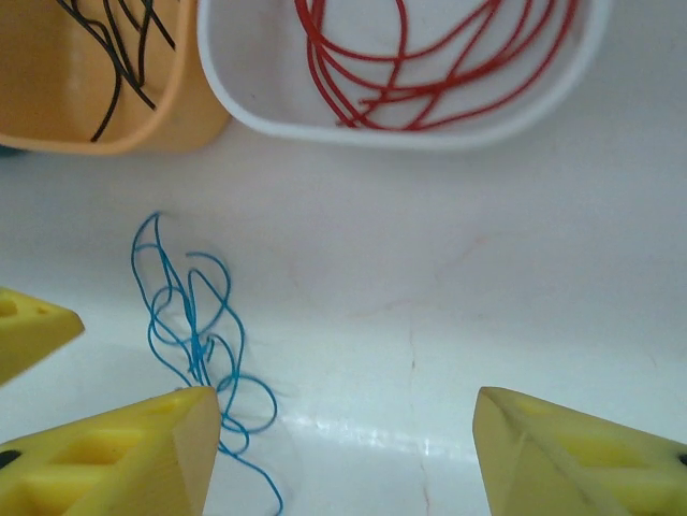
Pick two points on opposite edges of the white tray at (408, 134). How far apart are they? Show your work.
Actual size ~ 14.9 cm
Edge pixels: (205, 75), (581, 75)
Size in the image = 581 - 205 = 376 px
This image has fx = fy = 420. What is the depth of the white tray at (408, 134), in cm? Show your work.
Distance = focal length * actual size / size in the image = 420 * 14.9 / 376 = 16.6 cm
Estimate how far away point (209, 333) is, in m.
0.274
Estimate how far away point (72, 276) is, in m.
0.312
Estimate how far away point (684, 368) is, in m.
0.190
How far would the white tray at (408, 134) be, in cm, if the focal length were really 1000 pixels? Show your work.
Distance = focal length * actual size / size in the image = 1000 * 14.9 / 376 = 39.6 cm
